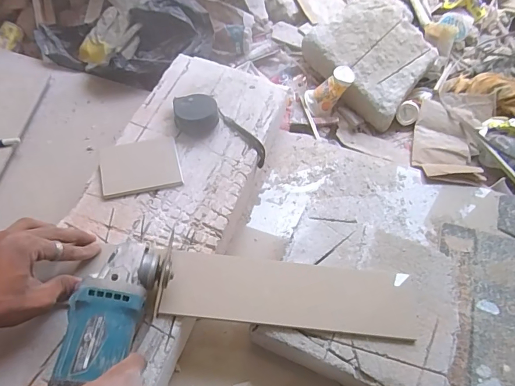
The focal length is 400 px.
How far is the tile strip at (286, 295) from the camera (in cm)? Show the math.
Edge pixels: (167, 282), (415, 308)
True span ≈ 30.3 cm
Span in pixels = √((415 − 167)² + (308 − 282)²) = 249 px
Depth = focal length × true span ÷ span in pixels = 400 × 30.3 ÷ 249 = 48.7 cm
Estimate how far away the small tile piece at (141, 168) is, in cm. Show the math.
Edge pixels: (99, 175), (178, 159)
True span ≈ 11.2 cm
Span in pixels = √((178 − 99)² + (175 − 159)²) = 81 px
Depth = focal length × true span ÷ span in pixels = 400 × 11.2 ÷ 81 = 55.3 cm
